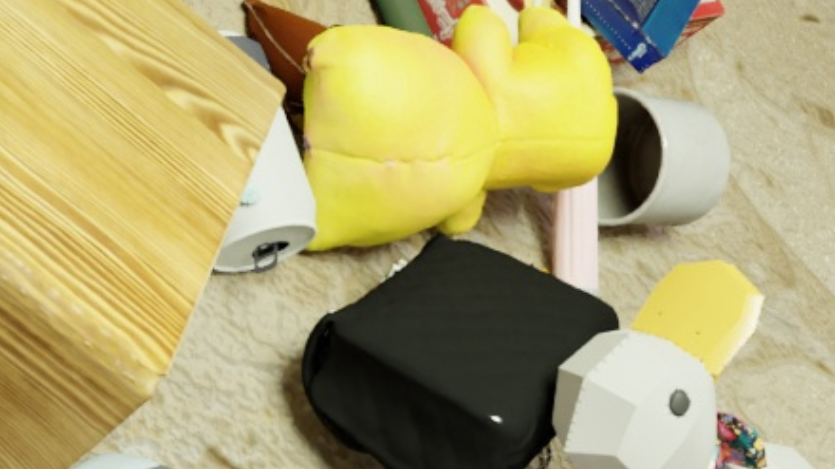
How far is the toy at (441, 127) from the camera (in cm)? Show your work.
Opposite edges: (303, 127), (616, 127)
Real span ≈ 17.0 cm
Span in pixels = 616 − 303 = 313 px
Focal length ≈ 1740 px
Depth = focal length × real span ÷ span in pixels = 1740 × 17.0 ÷ 313 = 94.5 cm
